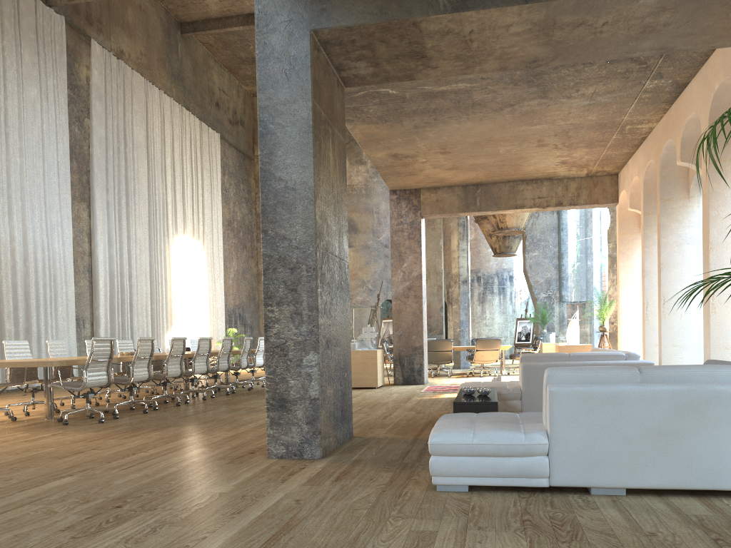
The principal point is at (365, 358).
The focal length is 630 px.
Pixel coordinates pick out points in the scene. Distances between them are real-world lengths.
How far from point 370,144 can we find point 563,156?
130 inches

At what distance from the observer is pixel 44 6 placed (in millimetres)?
14143

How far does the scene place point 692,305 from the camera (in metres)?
8.75

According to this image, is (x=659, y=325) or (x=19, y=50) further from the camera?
(x=19, y=50)

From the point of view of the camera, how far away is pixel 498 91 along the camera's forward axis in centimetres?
752

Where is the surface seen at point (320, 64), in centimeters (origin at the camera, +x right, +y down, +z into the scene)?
(-36, -235, 501)

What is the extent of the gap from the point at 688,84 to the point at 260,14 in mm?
5365

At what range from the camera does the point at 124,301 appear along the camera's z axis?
16931mm

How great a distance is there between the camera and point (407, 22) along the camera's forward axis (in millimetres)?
4656

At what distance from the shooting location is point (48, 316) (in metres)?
14.0

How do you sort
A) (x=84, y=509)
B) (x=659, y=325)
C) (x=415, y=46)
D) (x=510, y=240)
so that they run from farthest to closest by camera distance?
(x=510, y=240) > (x=659, y=325) > (x=415, y=46) > (x=84, y=509)

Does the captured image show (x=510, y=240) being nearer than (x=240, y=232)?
Yes

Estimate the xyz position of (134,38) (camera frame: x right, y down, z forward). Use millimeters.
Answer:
(-6640, -9203, 18039)

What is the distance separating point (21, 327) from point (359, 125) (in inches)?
353

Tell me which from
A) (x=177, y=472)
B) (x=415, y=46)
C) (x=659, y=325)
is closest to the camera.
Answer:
(x=177, y=472)

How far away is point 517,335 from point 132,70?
14251 millimetres

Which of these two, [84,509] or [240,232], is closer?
[84,509]

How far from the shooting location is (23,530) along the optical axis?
3.13 metres

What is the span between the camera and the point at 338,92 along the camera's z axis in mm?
5605

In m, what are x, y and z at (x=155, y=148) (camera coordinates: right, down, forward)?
(-6.28, -6.30, 18.81)

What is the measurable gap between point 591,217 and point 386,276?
9.42 m

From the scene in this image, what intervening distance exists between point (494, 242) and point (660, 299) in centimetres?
1245

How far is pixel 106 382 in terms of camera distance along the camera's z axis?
7781 millimetres
